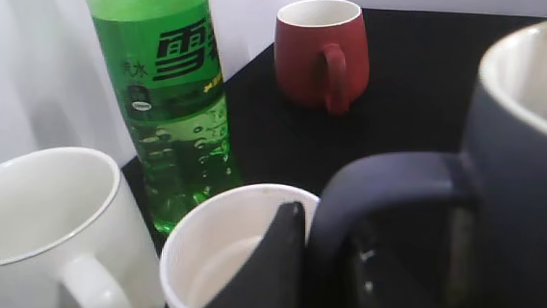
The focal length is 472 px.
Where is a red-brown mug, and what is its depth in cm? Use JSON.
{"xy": [323, 55], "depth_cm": 41.0}
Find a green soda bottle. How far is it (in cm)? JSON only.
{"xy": [165, 88], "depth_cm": 25.1}
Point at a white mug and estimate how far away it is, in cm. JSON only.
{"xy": [58, 253], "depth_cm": 19.3}
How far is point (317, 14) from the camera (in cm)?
47.9
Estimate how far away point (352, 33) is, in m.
0.423
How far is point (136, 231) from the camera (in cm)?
23.3
